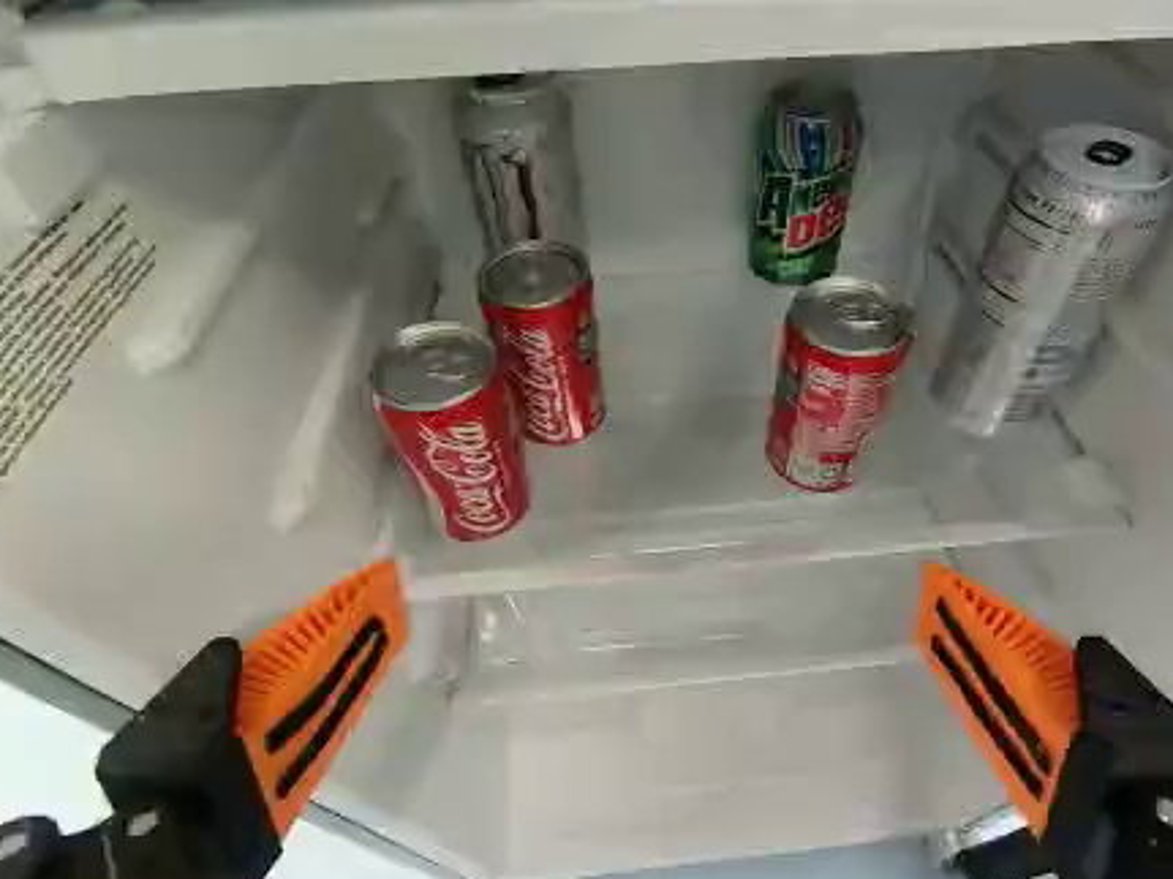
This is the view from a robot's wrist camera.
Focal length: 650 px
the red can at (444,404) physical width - 0.05 meters
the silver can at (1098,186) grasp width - 0.06 meters
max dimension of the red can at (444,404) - 0.11 meters
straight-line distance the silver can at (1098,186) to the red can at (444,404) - 0.28 meters
